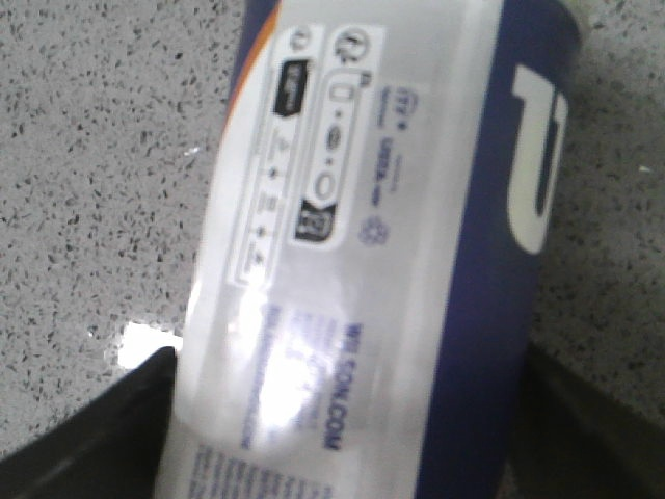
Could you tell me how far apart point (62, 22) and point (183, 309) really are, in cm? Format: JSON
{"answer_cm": 10.6}
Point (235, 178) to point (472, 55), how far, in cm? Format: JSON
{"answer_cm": 4.5}
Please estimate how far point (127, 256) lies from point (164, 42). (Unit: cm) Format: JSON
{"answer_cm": 7.1}
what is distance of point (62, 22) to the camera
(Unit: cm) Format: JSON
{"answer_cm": 17.4}
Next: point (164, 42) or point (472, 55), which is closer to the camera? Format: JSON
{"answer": "point (472, 55)"}
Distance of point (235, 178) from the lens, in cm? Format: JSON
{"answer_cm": 9.1}
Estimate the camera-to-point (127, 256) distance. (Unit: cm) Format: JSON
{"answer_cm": 16.4}
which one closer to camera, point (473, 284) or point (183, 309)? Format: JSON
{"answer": "point (473, 284)"}
